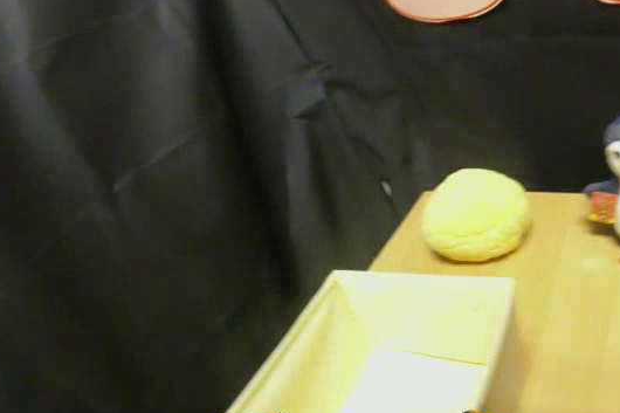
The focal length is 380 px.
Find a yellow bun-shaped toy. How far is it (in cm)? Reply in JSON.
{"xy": [477, 215], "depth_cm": 51.8}
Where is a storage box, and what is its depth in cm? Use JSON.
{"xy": [379, 367], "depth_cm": 46.5}
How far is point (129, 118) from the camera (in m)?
0.525
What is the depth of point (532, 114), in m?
0.682
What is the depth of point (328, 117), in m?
0.876
